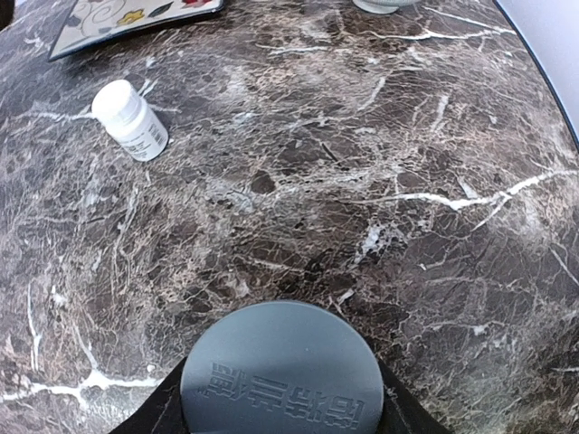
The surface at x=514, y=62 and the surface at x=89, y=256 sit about 41 cm from each other.
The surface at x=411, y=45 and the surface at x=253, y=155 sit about 18 cm from each other.
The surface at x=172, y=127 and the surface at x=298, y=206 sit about 11 cm from each other.
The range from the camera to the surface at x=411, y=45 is 23 cm.
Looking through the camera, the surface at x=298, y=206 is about 19 cm away.
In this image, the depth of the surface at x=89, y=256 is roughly 19 cm.
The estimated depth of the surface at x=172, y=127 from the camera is 22 cm.
